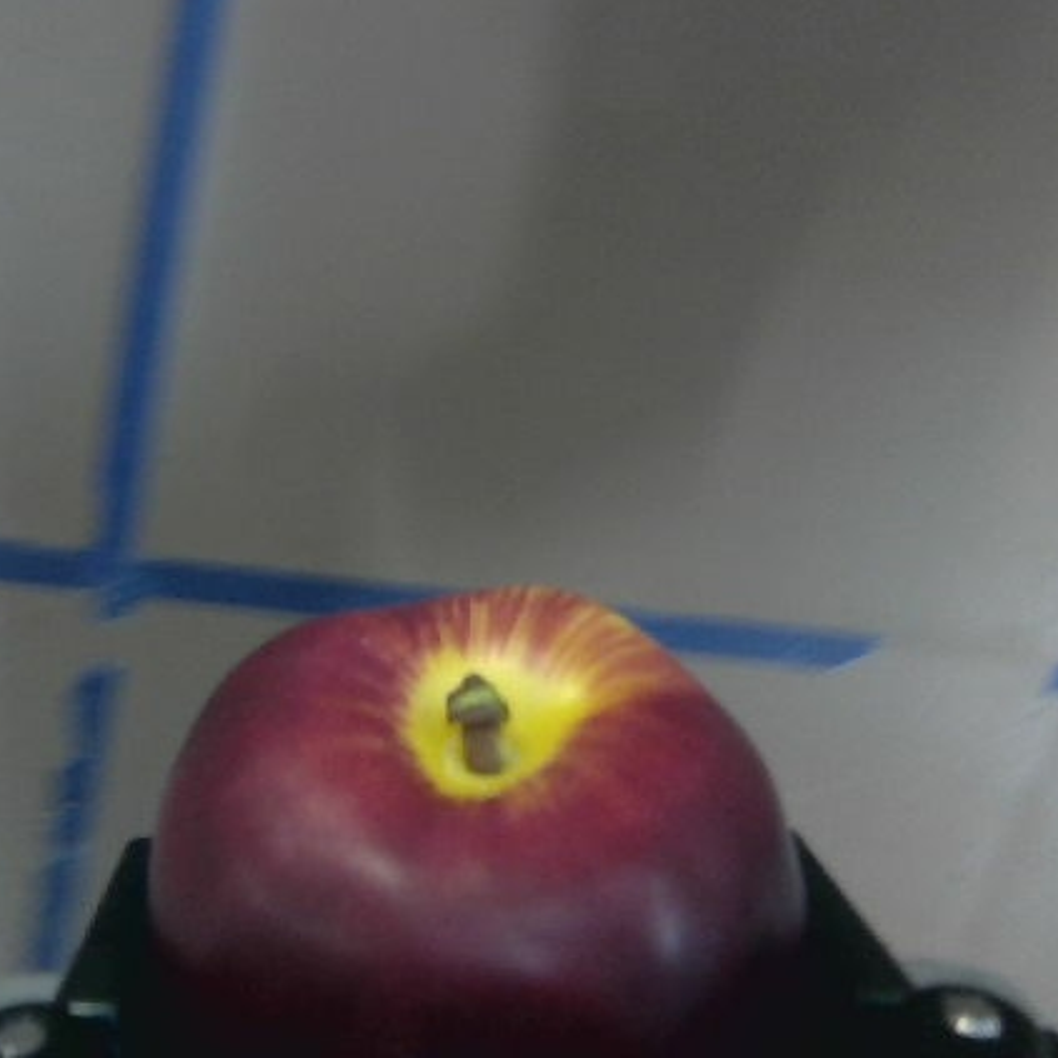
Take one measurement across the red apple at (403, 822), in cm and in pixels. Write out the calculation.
True size ≈ 7.8 cm
Edges: (158, 822), (784, 822)
Size in pixels = 784 − 158 = 626 px
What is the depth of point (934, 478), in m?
0.28
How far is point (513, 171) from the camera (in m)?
0.24
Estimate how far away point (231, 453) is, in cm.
25.2
